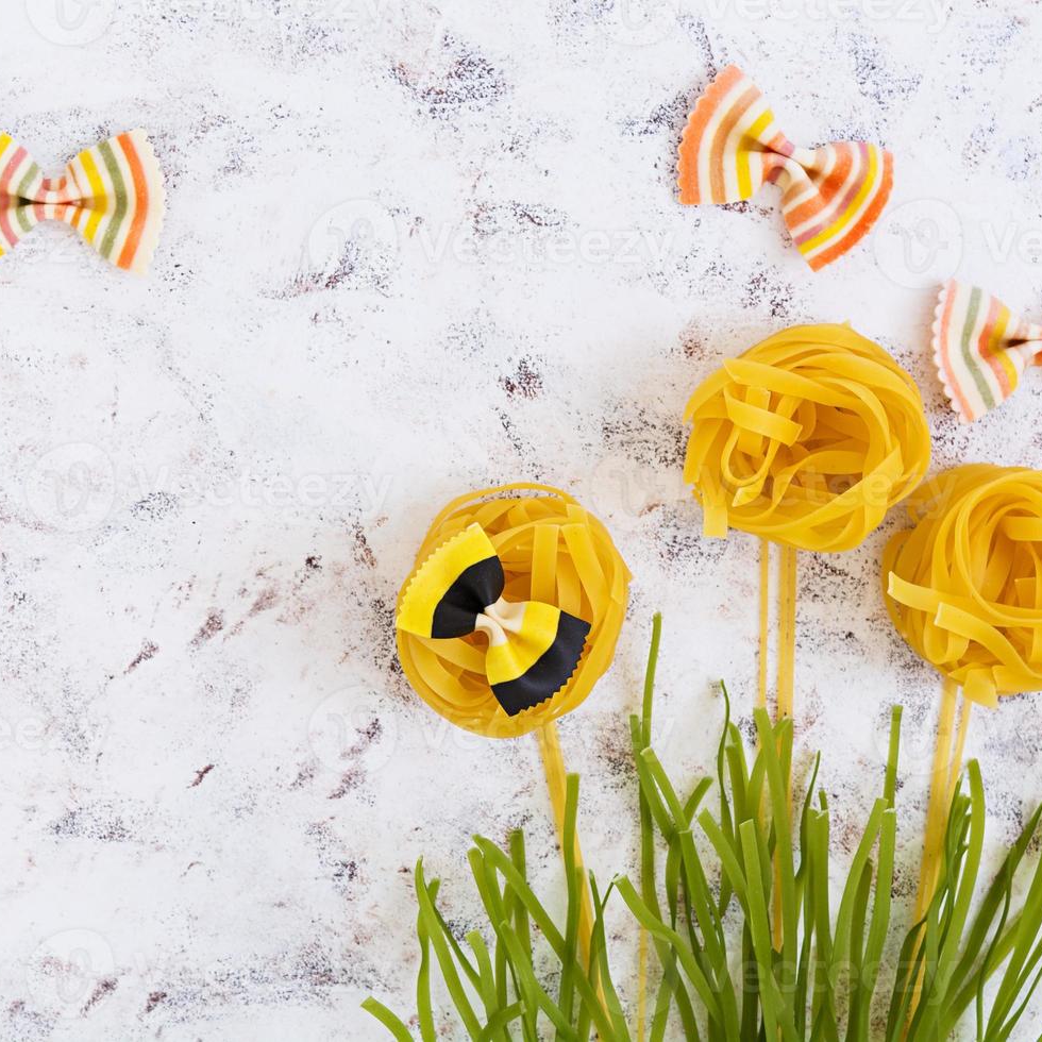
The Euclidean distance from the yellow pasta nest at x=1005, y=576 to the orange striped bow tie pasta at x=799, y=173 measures 11.4 centimeters.
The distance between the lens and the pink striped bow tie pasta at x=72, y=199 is 30.1 centimeters.
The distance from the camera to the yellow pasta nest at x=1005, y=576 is 30.7 centimeters.
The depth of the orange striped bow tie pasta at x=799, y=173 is 30.5 centimeters.
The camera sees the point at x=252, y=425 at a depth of 31.4 centimeters.
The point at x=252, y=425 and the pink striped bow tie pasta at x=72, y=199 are 7.1 centimeters apart.
